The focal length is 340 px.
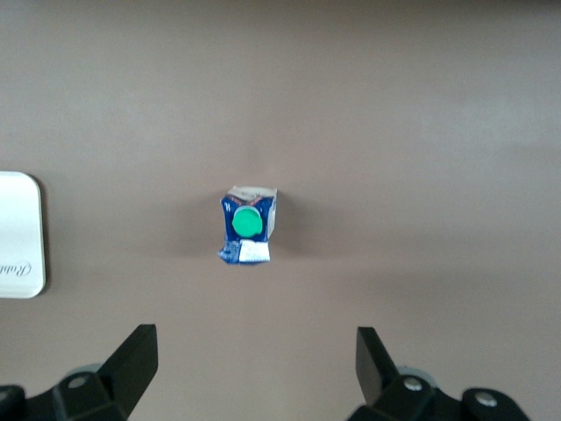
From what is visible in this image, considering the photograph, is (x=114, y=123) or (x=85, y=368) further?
(x=85, y=368)

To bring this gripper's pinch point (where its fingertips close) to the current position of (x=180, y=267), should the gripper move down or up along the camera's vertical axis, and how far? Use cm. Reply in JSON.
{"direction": "down", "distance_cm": 3.9}

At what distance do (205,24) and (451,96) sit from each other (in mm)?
417

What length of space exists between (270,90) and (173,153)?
19.2cm

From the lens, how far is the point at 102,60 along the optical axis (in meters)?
0.547

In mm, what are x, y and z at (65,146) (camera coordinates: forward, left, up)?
(566, 367, 111)

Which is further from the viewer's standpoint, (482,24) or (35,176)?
(35,176)

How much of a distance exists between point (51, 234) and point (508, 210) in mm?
797

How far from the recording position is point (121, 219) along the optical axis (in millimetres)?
585

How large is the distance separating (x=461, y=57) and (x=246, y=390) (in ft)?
2.267

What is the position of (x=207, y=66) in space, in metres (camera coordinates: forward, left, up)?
(0.548, 0.123, 0.236)

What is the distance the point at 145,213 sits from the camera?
0.583 meters

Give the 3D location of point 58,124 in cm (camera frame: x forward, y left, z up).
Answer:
(56.1, 37.5, 14.7)

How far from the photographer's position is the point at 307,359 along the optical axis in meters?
0.622

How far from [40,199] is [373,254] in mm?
582

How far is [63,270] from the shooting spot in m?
0.598

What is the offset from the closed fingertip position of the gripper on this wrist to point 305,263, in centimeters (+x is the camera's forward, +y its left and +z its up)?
(43.2, -5.0, -3.1)

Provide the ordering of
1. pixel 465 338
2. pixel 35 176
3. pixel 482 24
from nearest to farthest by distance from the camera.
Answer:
1. pixel 482 24
2. pixel 35 176
3. pixel 465 338

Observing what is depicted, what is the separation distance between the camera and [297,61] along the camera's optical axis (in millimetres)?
547

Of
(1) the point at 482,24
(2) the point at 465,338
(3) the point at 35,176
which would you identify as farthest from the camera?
(2) the point at 465,338

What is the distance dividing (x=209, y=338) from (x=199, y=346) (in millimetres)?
25

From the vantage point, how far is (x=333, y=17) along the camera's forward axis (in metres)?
0.537

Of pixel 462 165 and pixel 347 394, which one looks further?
pixel 347 394

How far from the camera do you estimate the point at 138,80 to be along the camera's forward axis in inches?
21.70

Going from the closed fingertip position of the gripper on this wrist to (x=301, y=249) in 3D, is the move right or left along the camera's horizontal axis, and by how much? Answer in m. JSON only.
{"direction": "right", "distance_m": 0.043}

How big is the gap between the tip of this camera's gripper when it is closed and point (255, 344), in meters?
0.490

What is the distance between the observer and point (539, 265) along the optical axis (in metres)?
0.596
